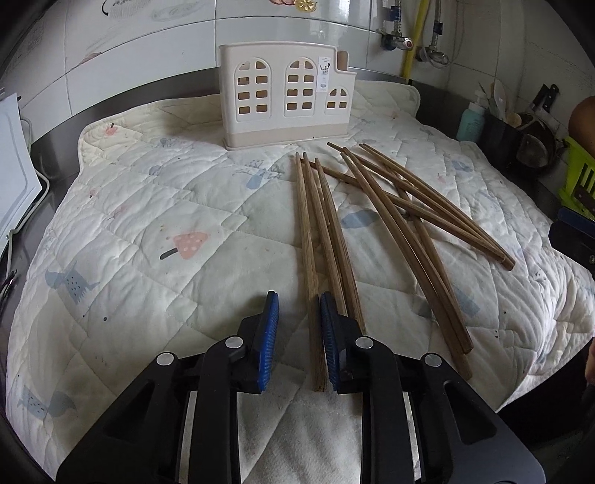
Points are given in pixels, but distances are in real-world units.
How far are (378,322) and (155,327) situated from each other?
128mm

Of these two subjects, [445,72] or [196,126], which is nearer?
[196,126]

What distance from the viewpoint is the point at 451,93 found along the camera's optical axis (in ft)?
1.552

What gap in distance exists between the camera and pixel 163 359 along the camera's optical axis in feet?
0.195

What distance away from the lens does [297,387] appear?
0.305 feet

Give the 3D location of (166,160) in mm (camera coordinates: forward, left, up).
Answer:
(256, 179, 107)

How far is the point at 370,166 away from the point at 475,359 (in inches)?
8.24

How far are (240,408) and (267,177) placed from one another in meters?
0.197

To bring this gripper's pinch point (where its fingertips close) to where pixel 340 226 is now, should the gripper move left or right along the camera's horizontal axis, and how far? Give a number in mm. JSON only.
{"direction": "right", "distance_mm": 30}

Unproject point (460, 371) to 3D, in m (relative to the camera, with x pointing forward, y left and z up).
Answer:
(0.090, -0.090, -0.073)

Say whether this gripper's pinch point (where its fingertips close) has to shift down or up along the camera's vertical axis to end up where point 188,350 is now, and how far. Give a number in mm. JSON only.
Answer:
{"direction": "down", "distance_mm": 23}

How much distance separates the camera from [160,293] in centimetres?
12.2

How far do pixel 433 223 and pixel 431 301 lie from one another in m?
0.079

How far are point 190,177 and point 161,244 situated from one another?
10.2 cm

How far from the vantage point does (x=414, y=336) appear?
0.364 ft

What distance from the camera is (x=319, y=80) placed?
246mm

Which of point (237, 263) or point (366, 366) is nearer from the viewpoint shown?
point (366, 366)

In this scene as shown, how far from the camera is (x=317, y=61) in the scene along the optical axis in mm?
225

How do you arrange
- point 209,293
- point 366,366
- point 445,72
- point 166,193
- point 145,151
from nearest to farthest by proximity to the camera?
point 366,366 → point 209,293 → point 166,193 → point 145,151 → point 445,72

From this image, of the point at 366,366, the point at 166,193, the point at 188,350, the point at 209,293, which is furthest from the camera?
the point at 166,193

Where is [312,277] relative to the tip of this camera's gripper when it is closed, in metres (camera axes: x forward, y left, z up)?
(0.007, -0.008, 0.012)

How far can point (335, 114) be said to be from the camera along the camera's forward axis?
0.968ft

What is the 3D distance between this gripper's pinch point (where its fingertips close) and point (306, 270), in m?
0.020

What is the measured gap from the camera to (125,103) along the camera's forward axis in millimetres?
270

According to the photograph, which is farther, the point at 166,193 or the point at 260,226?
the point at 166,193

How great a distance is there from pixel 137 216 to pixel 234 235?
107 mm

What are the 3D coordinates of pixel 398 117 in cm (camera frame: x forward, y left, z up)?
(46.2, -23.8, 29.8)
